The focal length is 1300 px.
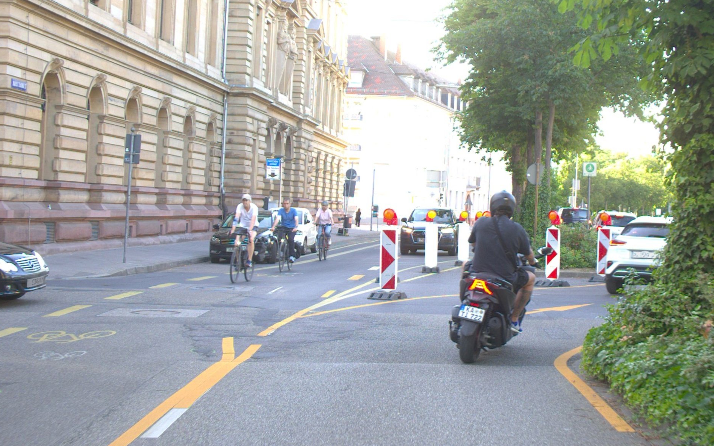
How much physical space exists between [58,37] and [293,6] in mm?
27838

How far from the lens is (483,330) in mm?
12343

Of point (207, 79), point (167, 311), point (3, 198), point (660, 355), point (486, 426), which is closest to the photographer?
point (486, 426)

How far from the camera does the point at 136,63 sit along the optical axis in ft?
118

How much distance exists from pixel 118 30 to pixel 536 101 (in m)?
11.9

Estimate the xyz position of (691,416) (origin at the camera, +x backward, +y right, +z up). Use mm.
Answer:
(-8374, 2153, -1236)

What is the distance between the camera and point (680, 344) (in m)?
10.3

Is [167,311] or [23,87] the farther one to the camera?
[23,87]

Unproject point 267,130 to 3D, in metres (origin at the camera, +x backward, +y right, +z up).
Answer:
(-51.17, -3.51, 3.62)

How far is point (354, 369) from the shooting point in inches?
478

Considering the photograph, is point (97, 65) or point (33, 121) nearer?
point (33, 121)

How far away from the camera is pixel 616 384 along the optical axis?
1124 centimetres

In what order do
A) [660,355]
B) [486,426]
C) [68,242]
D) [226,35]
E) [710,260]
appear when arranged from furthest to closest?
[226,35], [68,242], [710,260], [660,355], [486,426]

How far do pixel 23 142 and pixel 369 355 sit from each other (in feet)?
54.4

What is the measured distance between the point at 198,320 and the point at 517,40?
56.0ft

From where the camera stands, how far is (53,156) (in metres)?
30.8

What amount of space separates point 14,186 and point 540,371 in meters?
17.8

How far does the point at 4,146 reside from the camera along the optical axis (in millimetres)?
27427

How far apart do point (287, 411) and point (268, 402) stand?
526 millimetres

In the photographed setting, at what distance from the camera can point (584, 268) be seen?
1232 inches

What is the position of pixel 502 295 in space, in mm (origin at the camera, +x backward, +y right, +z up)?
(-12496, 1395, -694)

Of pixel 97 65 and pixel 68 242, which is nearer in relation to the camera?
pixel 68 242

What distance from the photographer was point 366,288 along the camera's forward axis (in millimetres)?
24192
